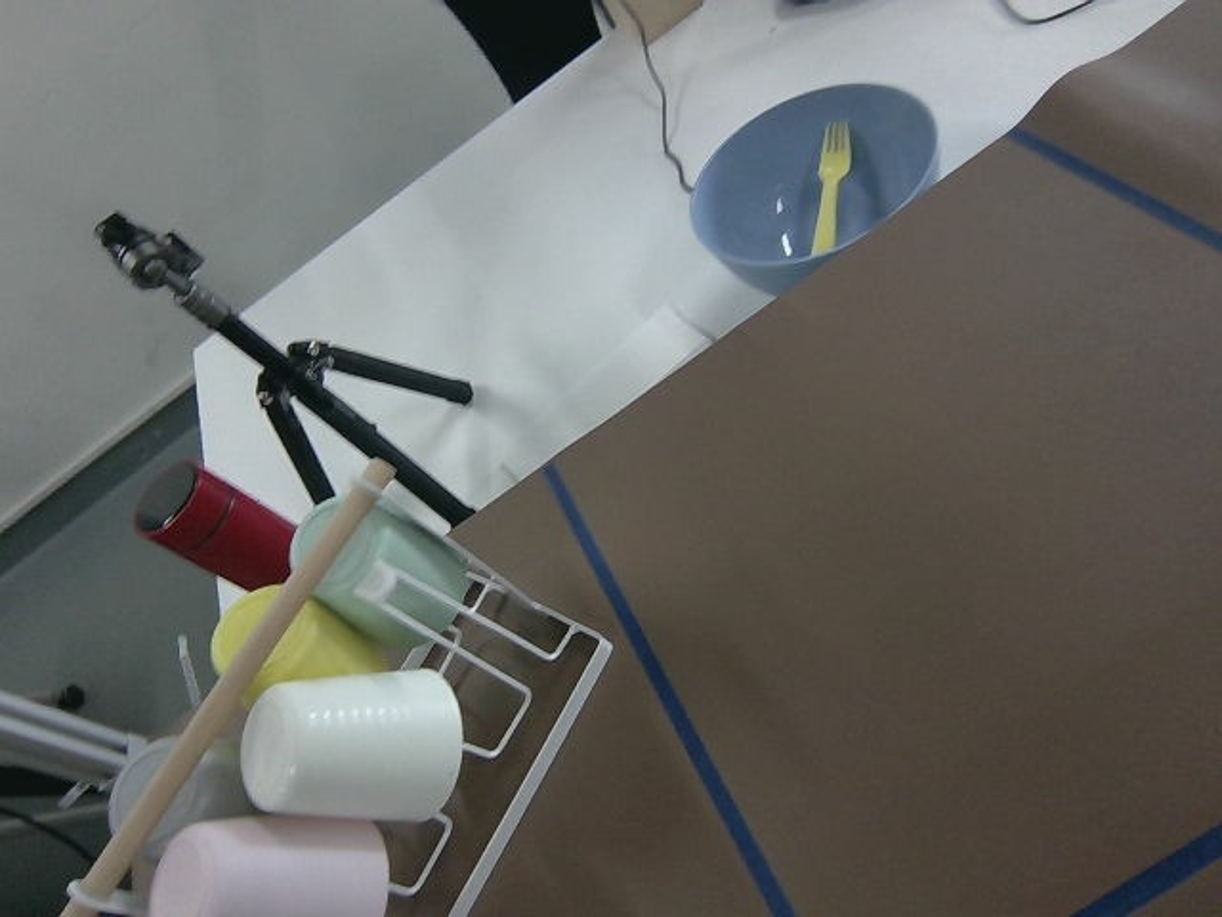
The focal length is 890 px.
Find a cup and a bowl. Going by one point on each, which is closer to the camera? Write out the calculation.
Cup: at (358, 746), depth: about 41.0 cm
Bowl: at (757, 186), depth: about 74.7 cm
Comparison: 41.0 < 74.7
Closer: cup
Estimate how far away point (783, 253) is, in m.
0.741
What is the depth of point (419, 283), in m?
1.031
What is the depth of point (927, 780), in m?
0.416
